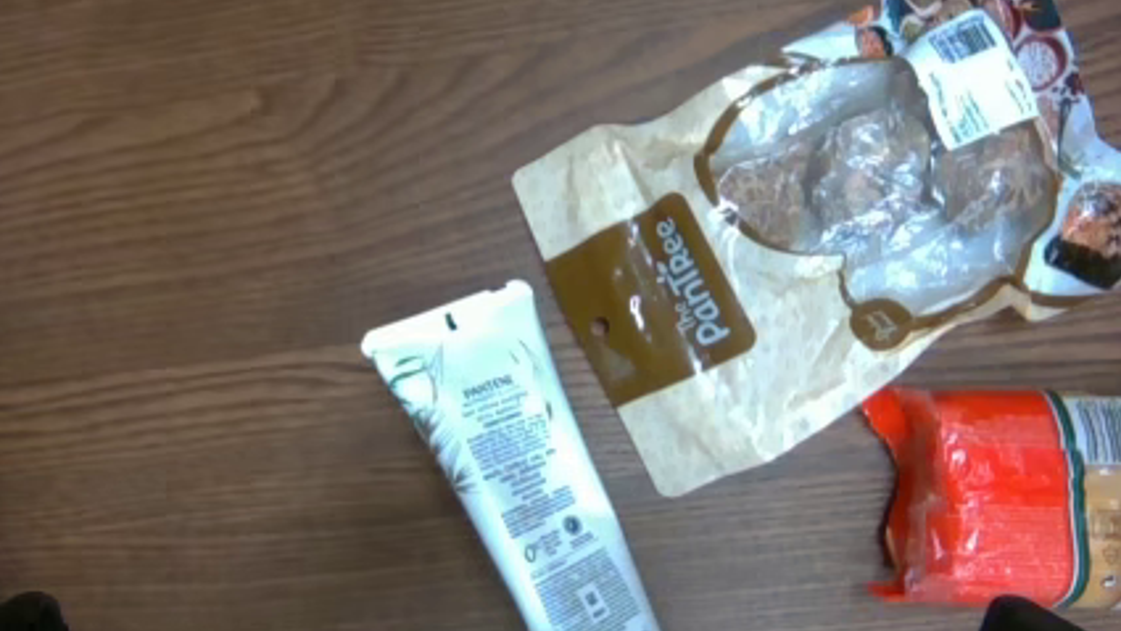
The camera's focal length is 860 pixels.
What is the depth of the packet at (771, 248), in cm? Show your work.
Actual size ~ 22.5 cm
Endpoints: (580, 345), (1082, 92)
Size in the image = sqrt((1082 - 580)**2 + (345 - 92)**2) = 562 px
Depth = focal length * actual size / size in the image = 860 * 22.5 / 562 = 34.4 cm
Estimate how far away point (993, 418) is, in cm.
32.4
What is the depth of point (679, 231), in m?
0.363
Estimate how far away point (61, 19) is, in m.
0.409
